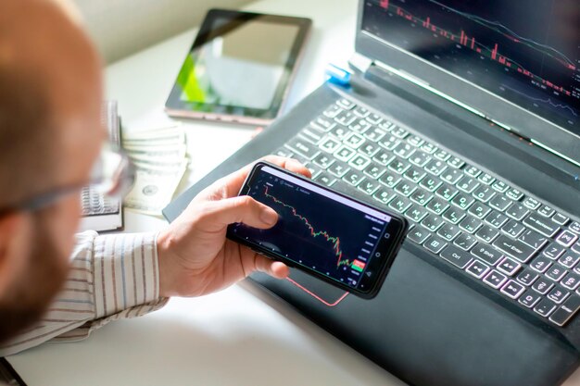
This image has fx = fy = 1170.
would the tablet be more than 10 inches across
A. No
B. Yes
A

How much distance separates the camera from the tablet?
A. 51.9 inches
B. 93.0 inches
A

Along the viewing direction, how far away is the smartphone?
A. 41.4 inches
B. 20.3 inches
C. 4.9 inches
D. 9.9 inches
A

